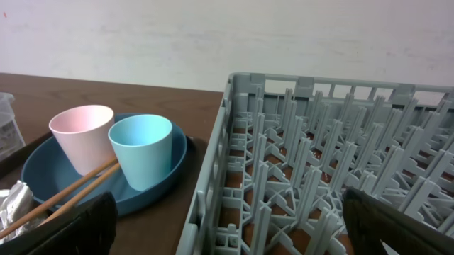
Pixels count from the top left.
(1) Determine how far the end effector tips are from the blue plate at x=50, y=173. Round it. Spell it out.
Solution: Thirty-two centimetres
(2) How far ahead, along the approach direction, is the light-blue cup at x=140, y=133 from the gripper fingers? Round it. Spell it out.
Solution: Twenty-one centimetres
(3) What's the sideways correction so the jaws line up with the light-blue cup? Round it. Spell it out.
Solution: Left: twelve centimetres
